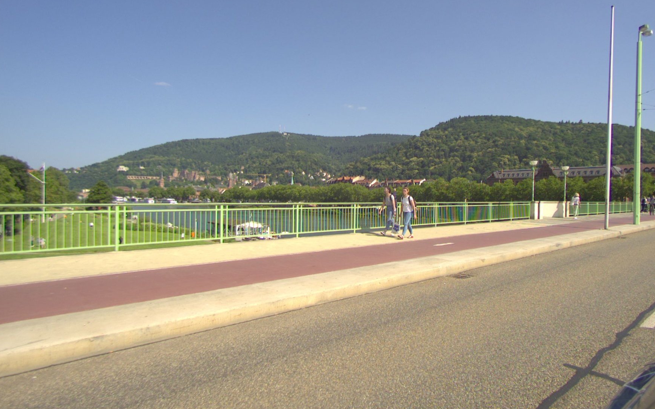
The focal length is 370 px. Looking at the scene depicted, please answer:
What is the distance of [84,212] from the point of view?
7.97 metres

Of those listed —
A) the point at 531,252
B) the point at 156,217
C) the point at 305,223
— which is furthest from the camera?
the point at 305,223

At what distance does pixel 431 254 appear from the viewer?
8570 millimetres

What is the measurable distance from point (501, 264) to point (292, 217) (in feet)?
19.4

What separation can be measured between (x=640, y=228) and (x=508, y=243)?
41.0 feet

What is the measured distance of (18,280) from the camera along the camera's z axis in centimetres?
571

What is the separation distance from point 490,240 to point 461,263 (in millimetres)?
4085

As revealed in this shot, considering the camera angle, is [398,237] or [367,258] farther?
[398,237]

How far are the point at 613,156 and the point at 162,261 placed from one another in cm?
1900

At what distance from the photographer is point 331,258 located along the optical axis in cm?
790

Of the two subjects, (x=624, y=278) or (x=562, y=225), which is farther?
(x=562, y=225)

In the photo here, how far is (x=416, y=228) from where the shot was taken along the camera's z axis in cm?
1484

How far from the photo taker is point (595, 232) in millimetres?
14423

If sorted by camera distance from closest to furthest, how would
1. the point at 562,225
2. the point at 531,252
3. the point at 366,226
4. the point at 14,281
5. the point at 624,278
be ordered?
the point at 14,281, the point at 624,278, the point at 531,252, the point at 366,226, the point at 562,225

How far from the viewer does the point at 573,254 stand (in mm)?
9992

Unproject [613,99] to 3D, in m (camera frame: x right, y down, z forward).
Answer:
(13.04, -4.61, 16.70)

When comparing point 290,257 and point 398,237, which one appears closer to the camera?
point 290,257

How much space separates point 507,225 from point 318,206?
1005cm

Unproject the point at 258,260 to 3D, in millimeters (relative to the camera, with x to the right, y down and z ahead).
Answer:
(-1390, 1082, 7570)

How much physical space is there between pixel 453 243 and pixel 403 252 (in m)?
2.39

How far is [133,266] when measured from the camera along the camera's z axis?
6.82 m

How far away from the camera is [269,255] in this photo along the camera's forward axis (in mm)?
8181

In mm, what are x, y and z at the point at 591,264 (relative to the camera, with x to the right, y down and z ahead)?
(6033, 1325, 8405)
